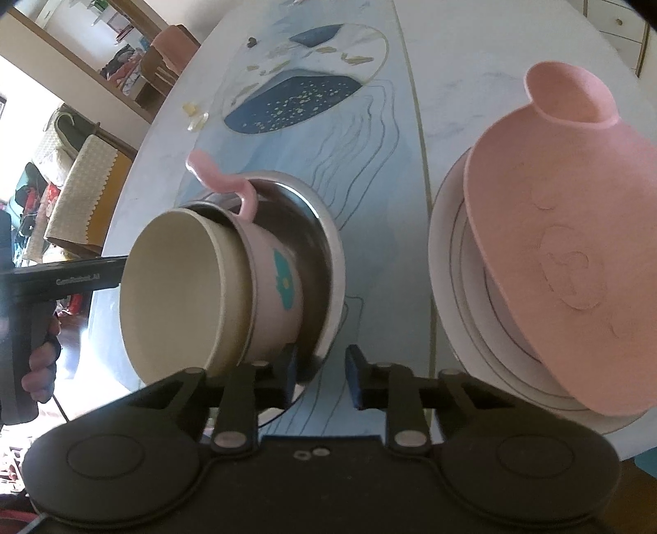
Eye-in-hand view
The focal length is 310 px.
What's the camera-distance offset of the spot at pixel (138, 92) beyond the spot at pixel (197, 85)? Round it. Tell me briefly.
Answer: by 2.04 m
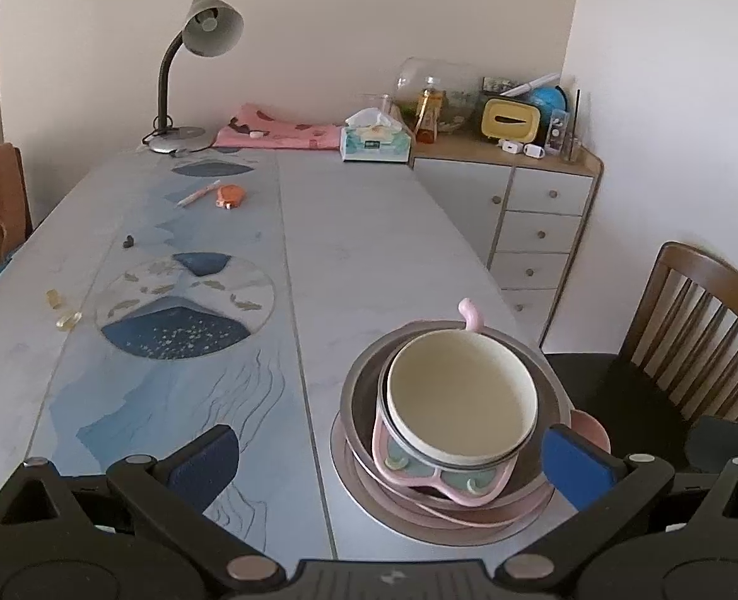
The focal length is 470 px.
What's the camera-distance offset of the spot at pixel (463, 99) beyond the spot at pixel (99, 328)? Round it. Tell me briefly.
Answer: by 0.82 m
